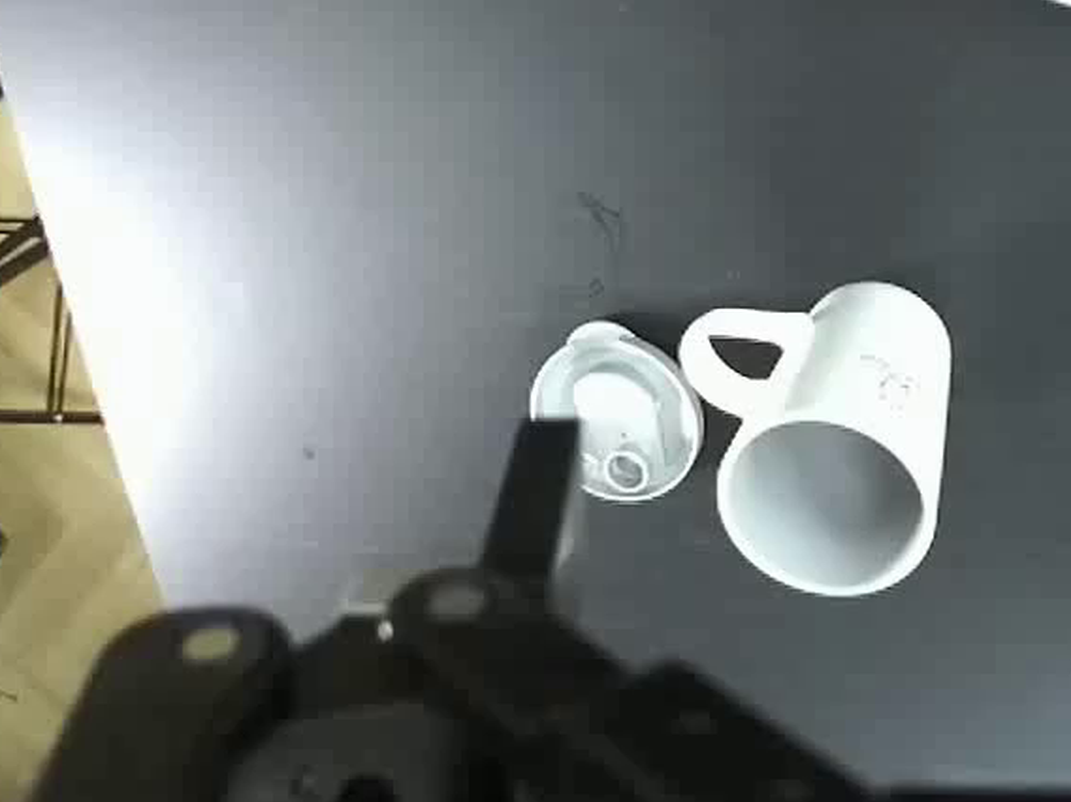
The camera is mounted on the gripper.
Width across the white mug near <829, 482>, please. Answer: approx. 0.089 m
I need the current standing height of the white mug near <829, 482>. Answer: approx. 0.128 m
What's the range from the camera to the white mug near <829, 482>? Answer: approx. 0.580 m
